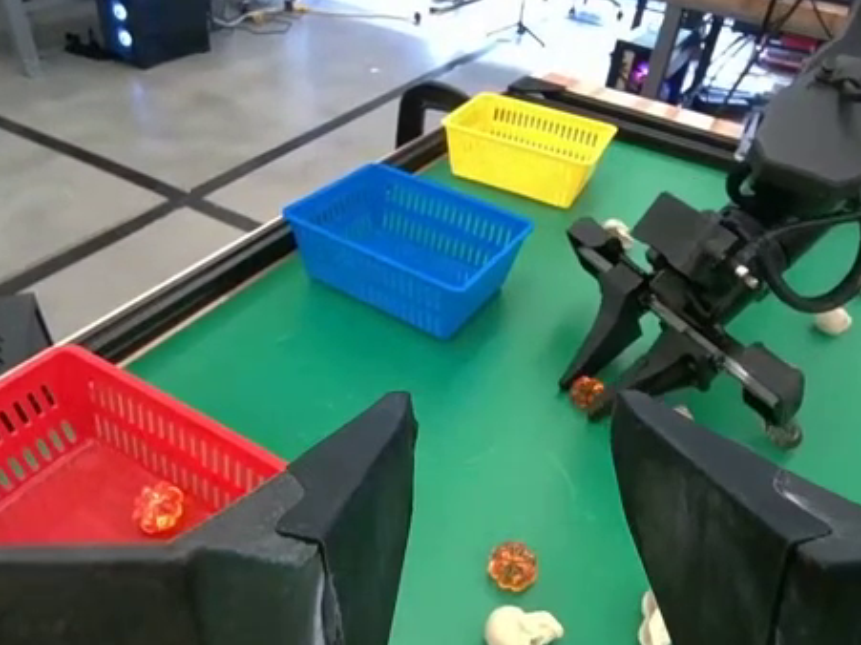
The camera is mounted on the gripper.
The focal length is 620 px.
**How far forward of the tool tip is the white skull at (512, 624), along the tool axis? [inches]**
approximately 4.3 in

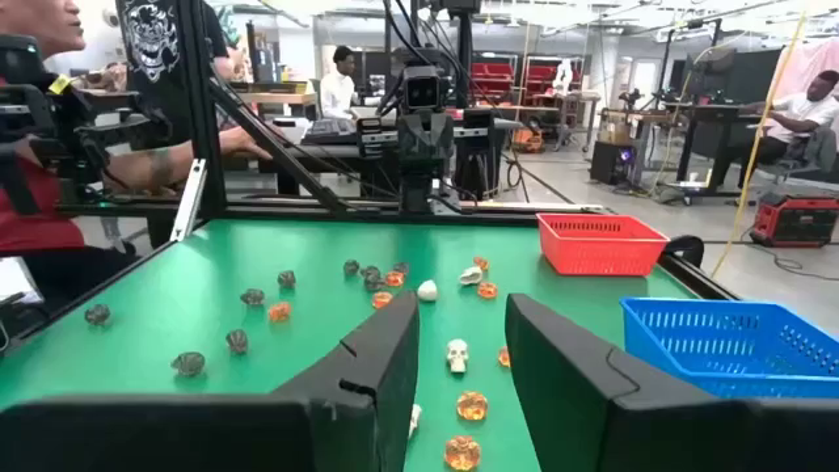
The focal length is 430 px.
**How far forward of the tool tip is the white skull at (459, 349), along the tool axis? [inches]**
approximately 10.0 in

